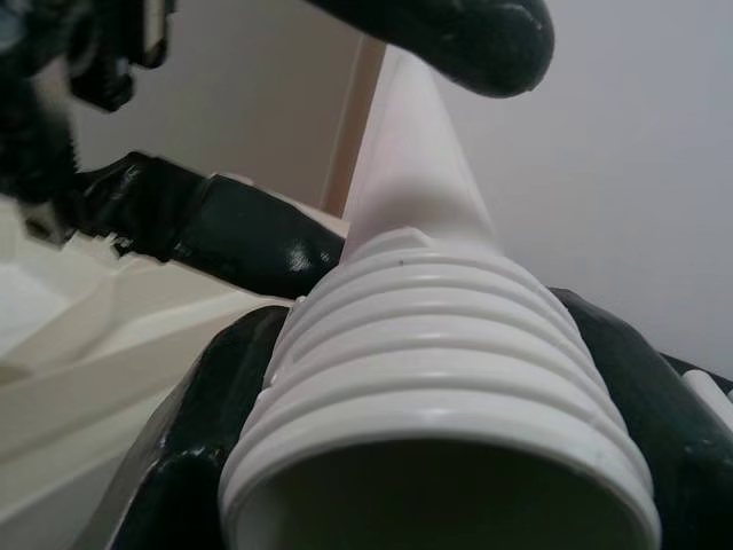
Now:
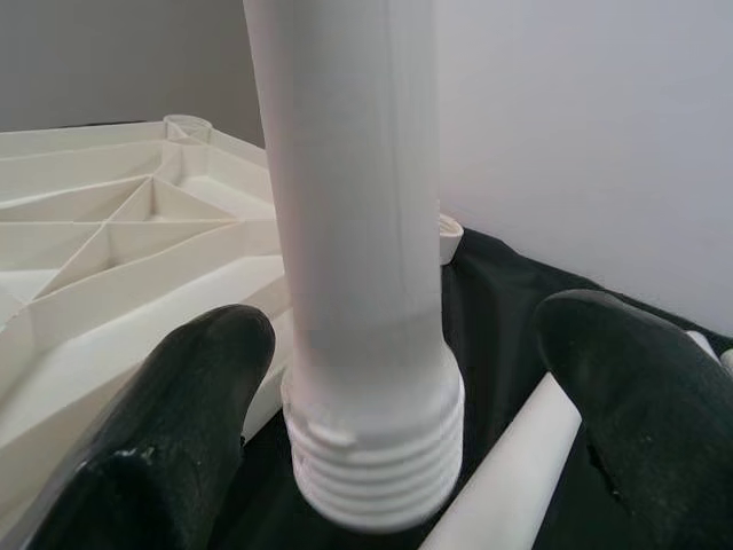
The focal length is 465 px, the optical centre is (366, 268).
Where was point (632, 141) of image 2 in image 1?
[641, 203]
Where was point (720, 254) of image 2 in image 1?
[730, 305]
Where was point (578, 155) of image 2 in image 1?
[593, 215]
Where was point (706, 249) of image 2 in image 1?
[716, 300]
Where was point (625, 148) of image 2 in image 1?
[635, 209]
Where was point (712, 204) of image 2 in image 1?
[718, 259]
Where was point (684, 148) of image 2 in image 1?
[687, 209]
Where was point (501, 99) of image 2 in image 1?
[523, 167]
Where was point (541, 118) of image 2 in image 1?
[559, 183]
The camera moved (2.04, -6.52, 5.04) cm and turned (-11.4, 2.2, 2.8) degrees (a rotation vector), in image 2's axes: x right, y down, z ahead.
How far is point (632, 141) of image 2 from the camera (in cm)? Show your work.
In image 1: (641, 203)
Lens distortion: small
Corrected for the turn = (641, 203) rotated by (11.4, -2.2, -2.8) degrees = (625, 94)
Disparity in y = 94 − 141 = -47 px
Pixels from centre = 94 − 268 = -174 px
Depth = (focal length × move down − pixels from centre × move ahead) / disparity = (465 × (-6.52) − (-174) × 5.04) / (-47) = (-3031.8 − (-876.96)) / (-47) = -2154.84 / (-47) = 45.8 cm
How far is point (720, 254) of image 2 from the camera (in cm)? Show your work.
In image 1: (730, 305)
Lens distortion: small
Corrected for the turn = (730, 305) rotated by (11.4, -2.2, -2.8) degrees = (704, 195)
Disparity in y = 195 − 254 = -59 px
Pixels from centre = 195 − 268 = -73 px
Depth = (focal length × move down − pixels from centre × move ahead) / disparity = (465 × (-6.52) − (-73) × 5.04) / (-59) = (-3031.8 − (-367.92)) / (-59) = -2663.88 / (-59) = 45.2 cm
